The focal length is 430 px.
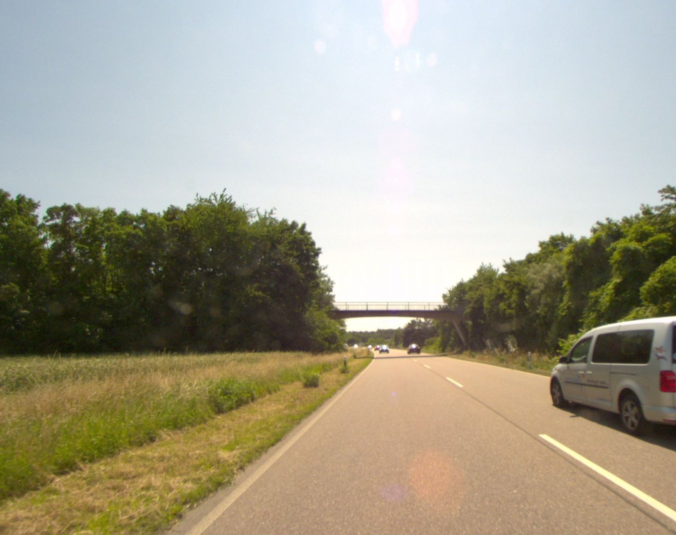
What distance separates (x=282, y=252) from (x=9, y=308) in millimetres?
23382

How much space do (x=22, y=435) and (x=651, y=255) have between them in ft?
82.9

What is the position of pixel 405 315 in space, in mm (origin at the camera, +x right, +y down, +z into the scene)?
(8845, 6070, 53931)

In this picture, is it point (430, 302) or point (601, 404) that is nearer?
point (601, 404)

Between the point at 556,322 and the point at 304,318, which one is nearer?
the point at 556,322

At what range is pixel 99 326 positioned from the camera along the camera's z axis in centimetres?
4252

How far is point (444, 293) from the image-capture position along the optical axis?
6538 cm

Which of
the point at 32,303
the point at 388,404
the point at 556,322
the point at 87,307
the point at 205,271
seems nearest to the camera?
the point at 388,404

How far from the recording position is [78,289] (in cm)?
4172

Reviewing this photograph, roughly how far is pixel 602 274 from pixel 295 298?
94.3ft

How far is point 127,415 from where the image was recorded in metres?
8.01

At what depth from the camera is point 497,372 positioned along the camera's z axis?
20457 mm

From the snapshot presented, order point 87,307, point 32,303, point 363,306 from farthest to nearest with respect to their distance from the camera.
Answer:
point 363,306, point 87,307, point 32,303

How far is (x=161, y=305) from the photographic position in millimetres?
46154

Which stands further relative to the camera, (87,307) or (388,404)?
(87,307)

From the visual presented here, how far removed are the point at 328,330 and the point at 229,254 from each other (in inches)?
463

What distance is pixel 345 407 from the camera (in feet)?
35.9

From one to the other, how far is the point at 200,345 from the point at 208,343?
1.07 metres

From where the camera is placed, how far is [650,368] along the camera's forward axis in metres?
5.45

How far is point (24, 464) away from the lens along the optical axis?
5165mm

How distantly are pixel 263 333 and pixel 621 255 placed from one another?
30.9m

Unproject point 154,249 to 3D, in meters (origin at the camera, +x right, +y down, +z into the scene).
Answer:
(-16.33, -1.25, 42.57)

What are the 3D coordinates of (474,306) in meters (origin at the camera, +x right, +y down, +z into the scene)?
(15.51, 4.28, 46.48)
